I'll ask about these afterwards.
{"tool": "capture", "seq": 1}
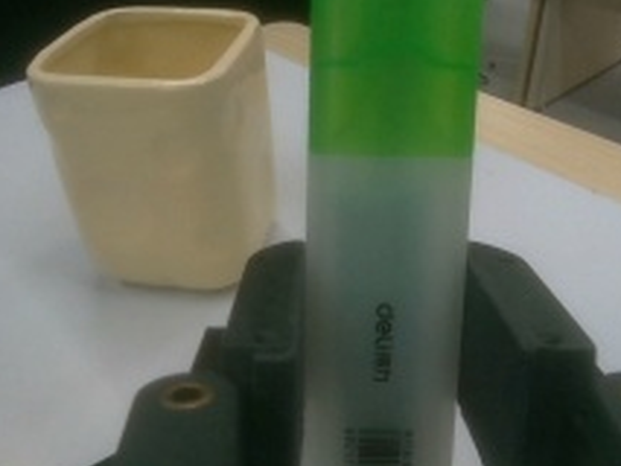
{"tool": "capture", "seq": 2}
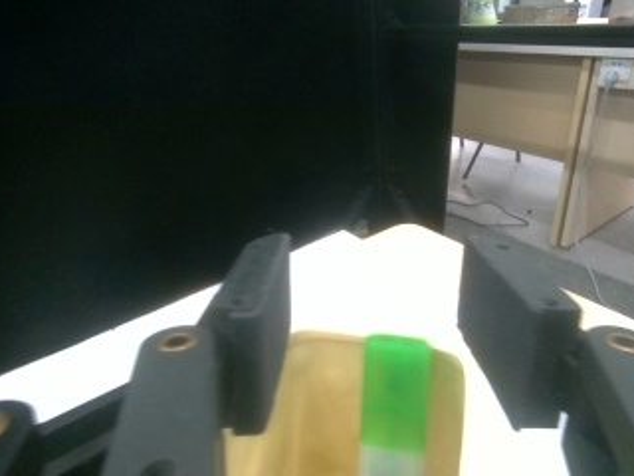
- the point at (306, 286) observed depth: 39.9 cm
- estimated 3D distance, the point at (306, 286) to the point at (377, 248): 9.1 cm
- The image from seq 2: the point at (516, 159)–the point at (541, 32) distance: 118.0 cm
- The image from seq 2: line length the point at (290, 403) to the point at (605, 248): 178.2 cm
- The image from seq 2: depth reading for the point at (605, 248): 157.7 cm
